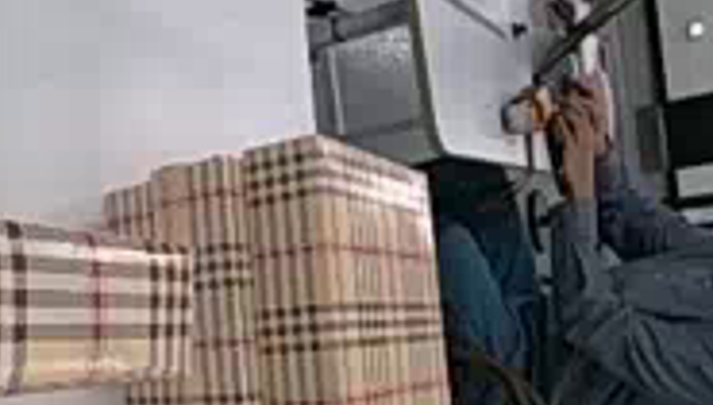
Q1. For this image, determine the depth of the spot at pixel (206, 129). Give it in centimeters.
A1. approx. 38.8 cm

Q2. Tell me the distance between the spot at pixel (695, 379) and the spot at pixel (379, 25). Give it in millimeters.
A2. approx. 857 mm

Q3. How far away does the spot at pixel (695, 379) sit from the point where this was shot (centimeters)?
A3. approx. 155.6 cm

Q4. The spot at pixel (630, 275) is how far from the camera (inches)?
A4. approx. 68.6 in

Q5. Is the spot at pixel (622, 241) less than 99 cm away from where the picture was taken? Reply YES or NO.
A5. NO

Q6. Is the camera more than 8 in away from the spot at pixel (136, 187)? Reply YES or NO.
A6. YES

